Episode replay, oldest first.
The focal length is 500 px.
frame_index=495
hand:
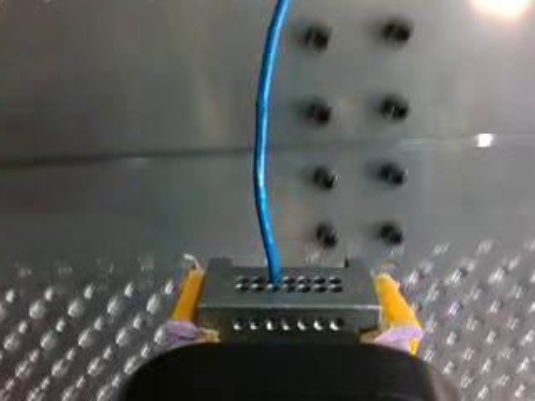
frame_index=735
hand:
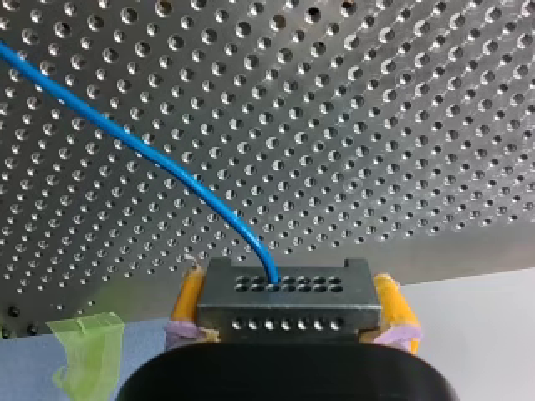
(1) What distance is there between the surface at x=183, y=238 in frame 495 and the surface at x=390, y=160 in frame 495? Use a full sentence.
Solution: The direct distance between the surface at x=183, y=238 in frame 495 and the surface at x=390, y=160 in frame 495 works out to 101 millimeters.
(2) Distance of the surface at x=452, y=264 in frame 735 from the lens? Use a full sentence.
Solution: From the lens, the surface at x=452, y=264 in frame 735 is about 431 millimeters away.
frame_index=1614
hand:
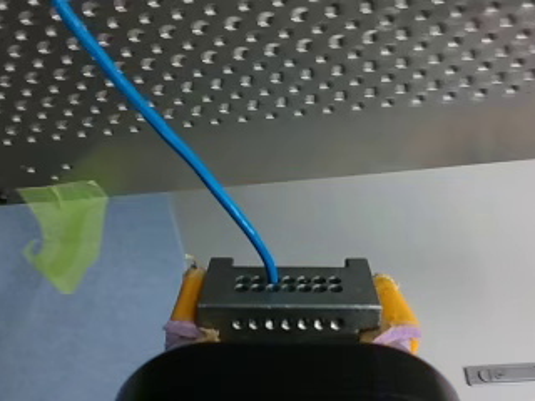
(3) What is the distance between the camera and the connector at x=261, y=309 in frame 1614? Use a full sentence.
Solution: From where the picture was taken, the connector at x=261, y=309 in frame 1614 is about 111 millimeters away.
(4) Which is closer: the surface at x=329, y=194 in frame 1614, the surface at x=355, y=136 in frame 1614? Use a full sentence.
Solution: Checking the surface at x=329, y=194 in frame 1614 against the surface at x=355, y=136 in frame 1614, the one with less depth is the surface at x=355, y=136 in frame 1614.
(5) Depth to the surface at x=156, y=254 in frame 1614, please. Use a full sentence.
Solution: By my estimate, the surface at x=156, y=254 in frame 1614 is 619 millimeters from the camera.
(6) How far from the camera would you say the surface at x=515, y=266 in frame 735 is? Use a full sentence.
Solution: The scene depth at the surface at x=515, y=266 in frame 735 is 432 millimeters.
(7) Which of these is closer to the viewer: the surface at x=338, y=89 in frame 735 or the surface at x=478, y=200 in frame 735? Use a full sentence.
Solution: Between the surface at x=338, y=89 in frame 735 and the surface at x=478, y=200 in frame 735, the lens is nearest to the surface at x=338, y=89 in frame 735.
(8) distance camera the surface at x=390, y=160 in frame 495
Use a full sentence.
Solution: The camera is separated from the surface at x=390, y=160 in frame 495 by 215 millimeters.
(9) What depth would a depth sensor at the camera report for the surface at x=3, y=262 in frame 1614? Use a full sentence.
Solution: The surface at x=3, y=262 in frame 1614 sits 596 millimeters from the camera.
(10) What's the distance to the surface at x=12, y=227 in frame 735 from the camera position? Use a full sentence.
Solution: In camera coordinates, the surface at x=12, y=227 in frame 735 has a depth of 400 millimeters.
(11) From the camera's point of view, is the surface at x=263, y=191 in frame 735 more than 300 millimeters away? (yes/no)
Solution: yes
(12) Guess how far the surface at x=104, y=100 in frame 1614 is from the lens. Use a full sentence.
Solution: Seen from the camera, the surface at x=104, y=100 in frame 1614 lies at a depth of 352 millimeters.
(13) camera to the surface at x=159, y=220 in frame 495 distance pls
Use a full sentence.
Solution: Relative to the camera, the surface at x=159, y=220 in frame 495 sits at a depth of 232 millimeters.
